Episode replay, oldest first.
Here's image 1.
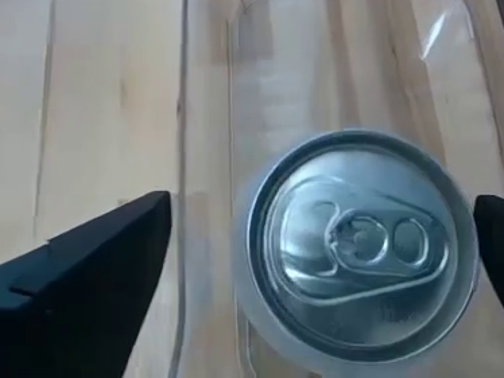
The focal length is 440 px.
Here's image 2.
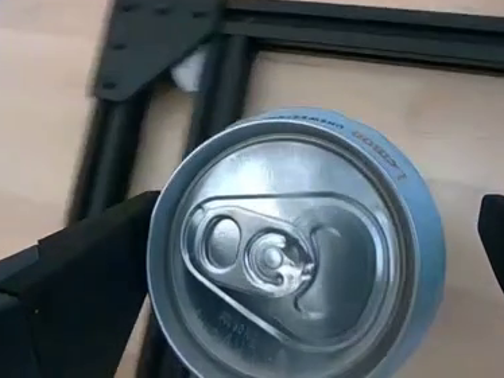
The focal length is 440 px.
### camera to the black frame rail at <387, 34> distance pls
about 196 millimetres

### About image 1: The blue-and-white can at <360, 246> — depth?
about 108 millimetres

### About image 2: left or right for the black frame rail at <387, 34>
right

